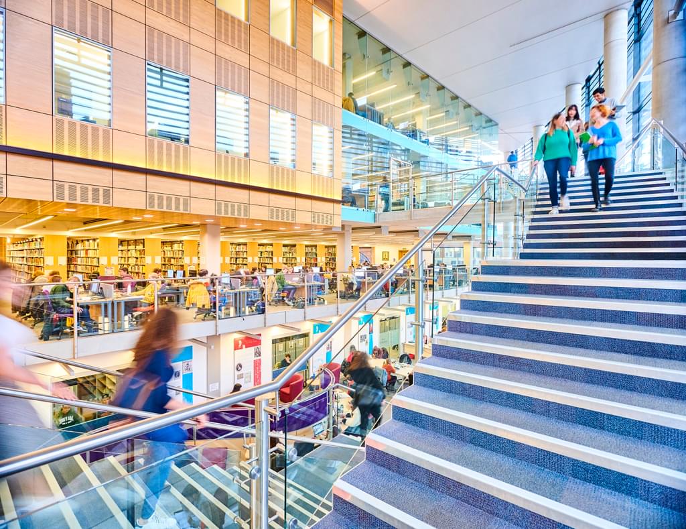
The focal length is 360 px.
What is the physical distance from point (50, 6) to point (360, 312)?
8236 mm

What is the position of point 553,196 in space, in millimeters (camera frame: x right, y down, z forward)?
(3117, -1014, 5281)

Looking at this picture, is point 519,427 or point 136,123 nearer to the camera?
point 519,427

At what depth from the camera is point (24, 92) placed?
6.18 metres

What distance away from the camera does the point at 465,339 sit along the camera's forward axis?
2971 mm

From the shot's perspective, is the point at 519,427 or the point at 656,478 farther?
the point at 519,427

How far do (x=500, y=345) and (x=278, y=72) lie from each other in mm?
9963

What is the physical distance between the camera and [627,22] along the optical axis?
12.0m

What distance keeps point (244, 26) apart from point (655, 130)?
9.50 meters

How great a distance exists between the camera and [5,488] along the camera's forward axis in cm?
132

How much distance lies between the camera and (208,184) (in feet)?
28.5

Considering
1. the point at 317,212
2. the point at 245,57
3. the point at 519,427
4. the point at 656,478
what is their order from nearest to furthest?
1. the point at 656,478
2. the point at 519,427
3. the point at 245,57
4. the point at 317,212

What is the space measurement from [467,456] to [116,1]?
9.77 meters

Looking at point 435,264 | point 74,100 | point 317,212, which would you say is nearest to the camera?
point 435,264

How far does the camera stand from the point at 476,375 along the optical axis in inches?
101

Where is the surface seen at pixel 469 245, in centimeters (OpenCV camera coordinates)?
(132, -20, 372)

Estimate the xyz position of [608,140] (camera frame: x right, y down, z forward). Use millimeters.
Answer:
(3517, -1641, 4711)

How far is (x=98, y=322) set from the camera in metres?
6.47

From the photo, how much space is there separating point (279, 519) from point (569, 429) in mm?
1732

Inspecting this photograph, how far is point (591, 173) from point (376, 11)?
34.5ft

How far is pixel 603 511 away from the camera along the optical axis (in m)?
1.59

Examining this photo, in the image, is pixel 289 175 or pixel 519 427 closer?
pixel 519 427

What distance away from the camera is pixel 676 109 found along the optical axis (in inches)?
308
